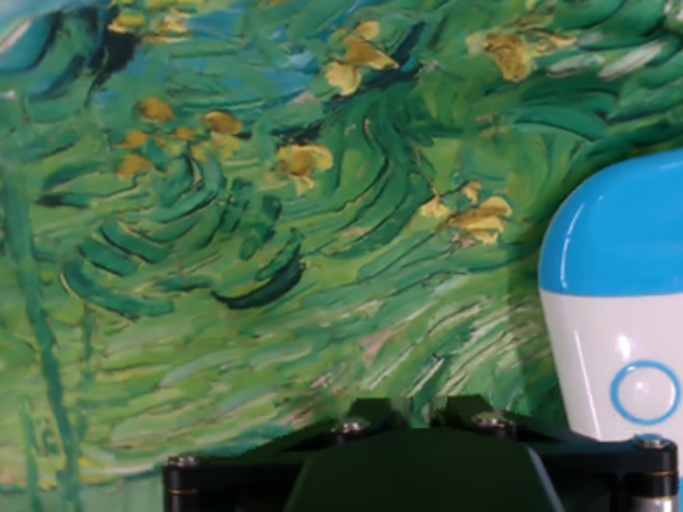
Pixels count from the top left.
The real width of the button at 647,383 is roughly 2.6 cm.
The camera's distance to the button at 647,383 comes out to 31.2 cm.
